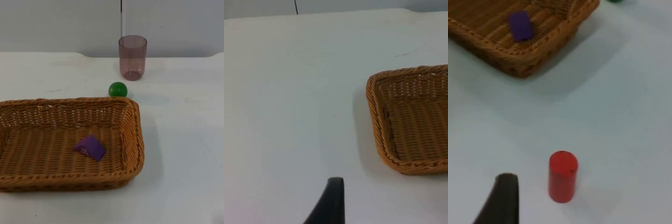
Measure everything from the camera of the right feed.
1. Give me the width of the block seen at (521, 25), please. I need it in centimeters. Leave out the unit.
3.2
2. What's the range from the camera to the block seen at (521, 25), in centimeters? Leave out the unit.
57.3
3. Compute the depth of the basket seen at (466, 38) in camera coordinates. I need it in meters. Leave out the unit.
0.513
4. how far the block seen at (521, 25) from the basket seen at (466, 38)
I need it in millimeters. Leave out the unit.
102
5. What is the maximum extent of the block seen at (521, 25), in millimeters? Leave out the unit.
47
